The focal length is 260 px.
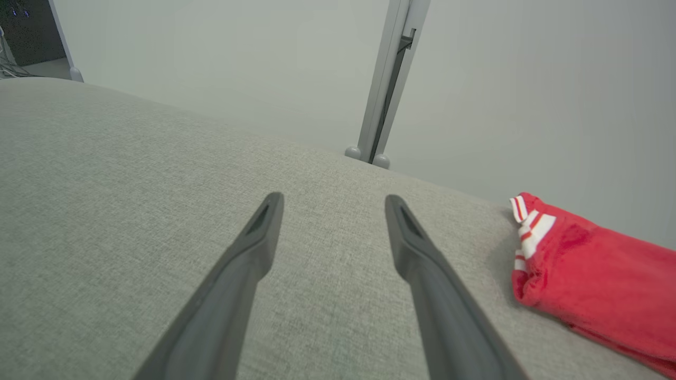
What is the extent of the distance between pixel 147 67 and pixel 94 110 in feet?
1.630

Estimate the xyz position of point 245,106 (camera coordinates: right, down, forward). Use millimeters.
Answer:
(-232, -204, 660)

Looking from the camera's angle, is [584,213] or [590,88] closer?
[590,88]

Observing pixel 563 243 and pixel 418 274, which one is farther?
pixel 563 243

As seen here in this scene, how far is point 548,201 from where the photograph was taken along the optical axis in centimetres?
52.9

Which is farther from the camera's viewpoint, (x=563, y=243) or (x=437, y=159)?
(x=437, y=159)

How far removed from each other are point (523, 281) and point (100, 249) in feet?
0.913

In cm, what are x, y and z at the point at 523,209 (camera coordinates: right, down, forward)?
(20.1, 2.5, 27.2)

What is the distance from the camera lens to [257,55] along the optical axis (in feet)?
1.902

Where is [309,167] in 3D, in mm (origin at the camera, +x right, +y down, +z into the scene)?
(-30, -21, 285)

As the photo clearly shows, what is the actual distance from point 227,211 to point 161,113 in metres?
0.250

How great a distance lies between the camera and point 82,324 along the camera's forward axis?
12.0 cm

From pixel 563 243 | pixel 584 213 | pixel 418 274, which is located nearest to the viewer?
pixel 418 274

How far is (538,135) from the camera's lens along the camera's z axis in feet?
1.565

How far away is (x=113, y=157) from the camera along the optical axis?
23.5 centimetres

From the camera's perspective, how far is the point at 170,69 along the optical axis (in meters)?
0.678

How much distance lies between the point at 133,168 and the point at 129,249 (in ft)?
0.332

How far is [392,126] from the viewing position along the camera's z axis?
1.858 ft

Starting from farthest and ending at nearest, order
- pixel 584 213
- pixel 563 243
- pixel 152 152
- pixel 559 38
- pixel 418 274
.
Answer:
pixel 584 213 → pixel 559 38 → pixel 152 152 → pixel 563 243 → pixel 418 274

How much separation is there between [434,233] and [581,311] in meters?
0.106

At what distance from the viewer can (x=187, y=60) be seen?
2.122 ft

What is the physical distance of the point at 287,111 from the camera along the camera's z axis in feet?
2.054

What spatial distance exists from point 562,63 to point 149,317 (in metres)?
0.613
